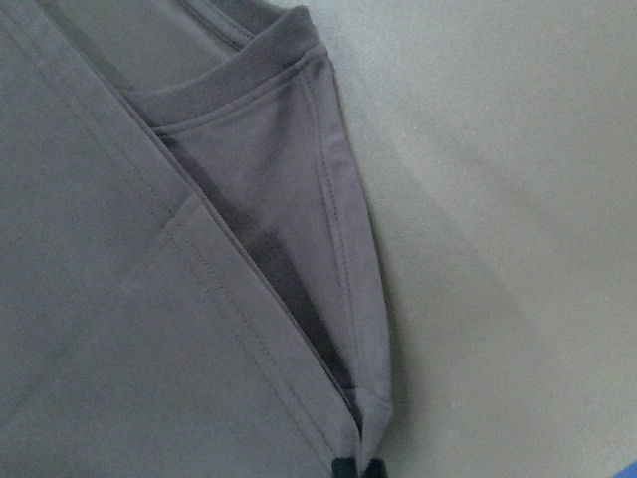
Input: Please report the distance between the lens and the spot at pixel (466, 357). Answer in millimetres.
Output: About 180 mm.
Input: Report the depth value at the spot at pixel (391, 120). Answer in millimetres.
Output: Approximately 187 mm.
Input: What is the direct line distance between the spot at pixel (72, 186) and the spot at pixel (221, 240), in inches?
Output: Best guess: 3.4 in.
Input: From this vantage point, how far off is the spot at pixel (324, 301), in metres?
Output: Maybe 0.188 m.
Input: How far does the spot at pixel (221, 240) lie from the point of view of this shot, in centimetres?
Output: The depth is 20.0 cm.
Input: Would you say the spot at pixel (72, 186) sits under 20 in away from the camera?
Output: yep
